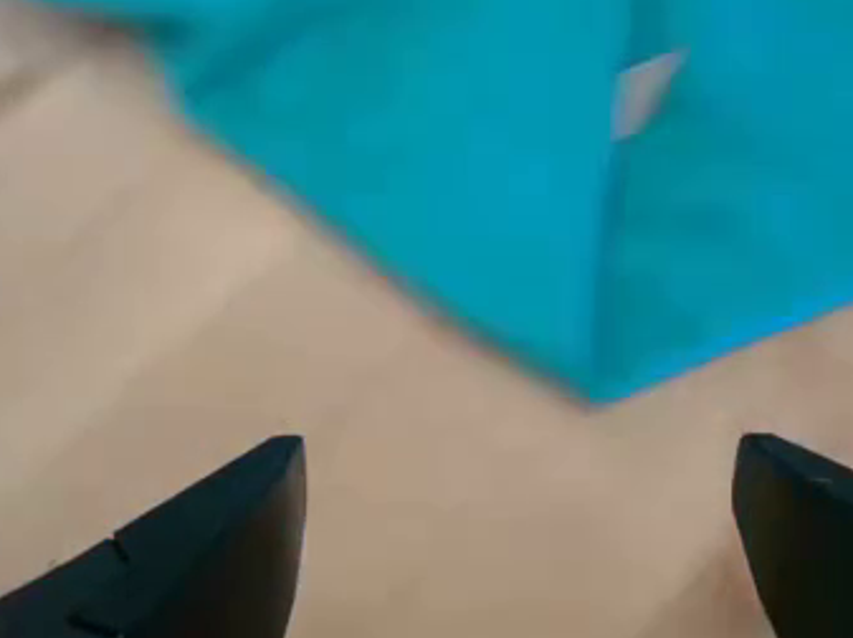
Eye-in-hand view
- To center the teal towel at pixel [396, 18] on the gripper's axis, what sideways and vertical motion is required?
A. left: 2.3 cm and up: 6.1 cm
B. right: 2.3 cm and up: 6.1 cm
C. left: 2.3 cm and down: 6.1 cm
D. right: 2.3 cm and down: 6.1 cm
- A.
- If we only count the gripper's forward direction, how far is the teal towel from the fingertips?
A. 8.7 cm
B. 4.5 cm
C. 17.2 cm
- C.
